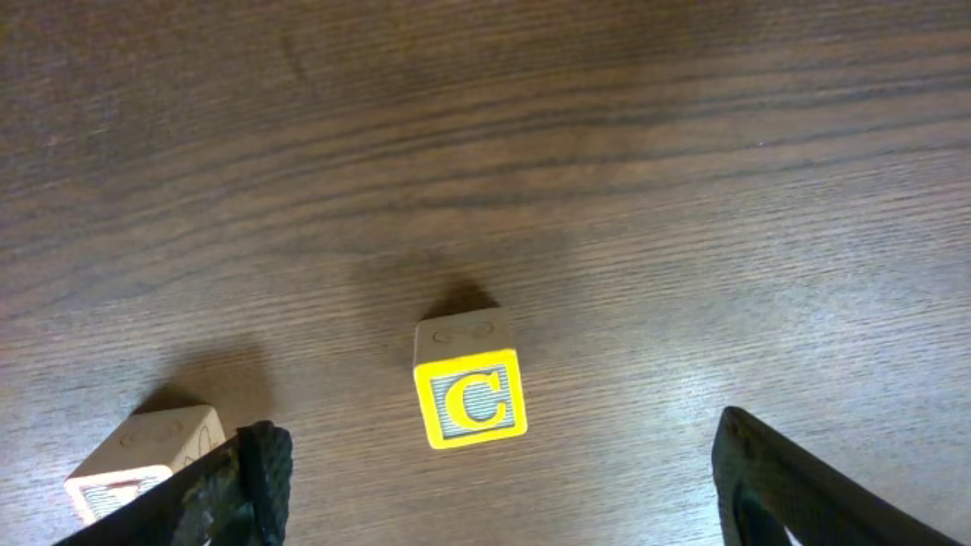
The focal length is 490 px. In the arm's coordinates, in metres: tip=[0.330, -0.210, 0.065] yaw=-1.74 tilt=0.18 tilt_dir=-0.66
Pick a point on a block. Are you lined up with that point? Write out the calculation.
Block: pixel (466, 361)
Where the gripper would land: (468, 339)
Gap right in the picture ~ -0.001 m
Gap up in the picture ~ -0.004 m
Picture right, in the arm's axes = (cos(yaw), sin(yaw)) = (cos(-1.74), sin(-1.74)) = (-0.168, -0.986)
Picture up, in the arm's axes = (-sin(yaw), cos(yaw)) = (0.986, -0.168)
Move = gap right * picture right + gap up * picture up = -0.001 * (-0.168, -0.986) + (-0.004) * (0.986, -0.168) = (-0.004, 0.002) m
Target = tip + move = (0.330, -0.210) + (-0.004, 0.002) = (0.326, -0.208) m
Length of the move = sqrt((-0.004)**2 + 0.002**2) = 0.004 m
Lined up (within 0.02 m)? 0.004 < 0.02, so yes
